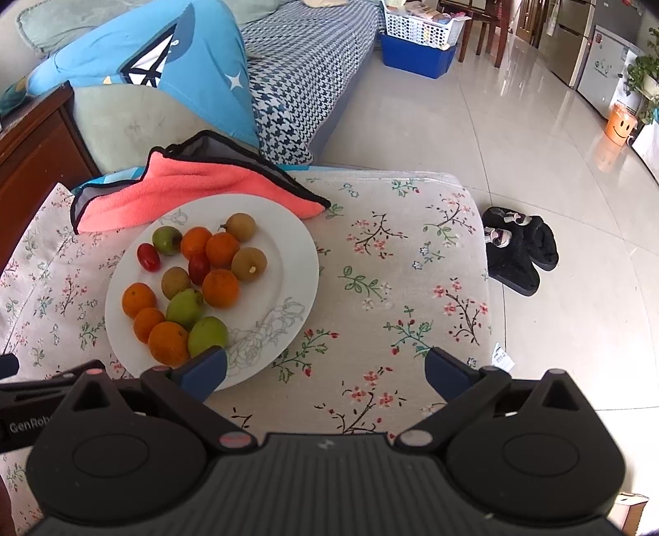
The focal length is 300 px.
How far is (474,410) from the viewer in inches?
2.52

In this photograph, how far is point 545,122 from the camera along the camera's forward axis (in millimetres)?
1144

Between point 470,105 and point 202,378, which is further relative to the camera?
point 470,105

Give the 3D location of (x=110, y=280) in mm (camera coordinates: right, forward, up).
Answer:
(-229, 270, -3)

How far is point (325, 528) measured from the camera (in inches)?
1.36

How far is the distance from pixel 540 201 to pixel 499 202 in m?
0.187

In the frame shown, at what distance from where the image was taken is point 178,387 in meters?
0.075

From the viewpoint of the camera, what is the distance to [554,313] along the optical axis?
1.913ft

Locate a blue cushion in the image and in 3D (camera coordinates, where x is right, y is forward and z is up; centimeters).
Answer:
[165,54], at (-18.2, 24.4, 25.4)

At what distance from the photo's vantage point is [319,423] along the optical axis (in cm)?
19.6

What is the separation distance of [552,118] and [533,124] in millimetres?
297

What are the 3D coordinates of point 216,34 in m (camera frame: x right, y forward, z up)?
(-0.118, 0.239, 0.264)

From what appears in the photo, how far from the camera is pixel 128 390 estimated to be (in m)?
0.073

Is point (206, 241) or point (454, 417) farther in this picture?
point (206, 241)

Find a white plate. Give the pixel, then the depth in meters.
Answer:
(297, 264), 0.255 meters

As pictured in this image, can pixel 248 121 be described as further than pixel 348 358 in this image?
Yes

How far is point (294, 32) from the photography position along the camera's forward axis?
0.670 metres

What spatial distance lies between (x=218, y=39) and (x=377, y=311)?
328mm

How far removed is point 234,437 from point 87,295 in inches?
12.27
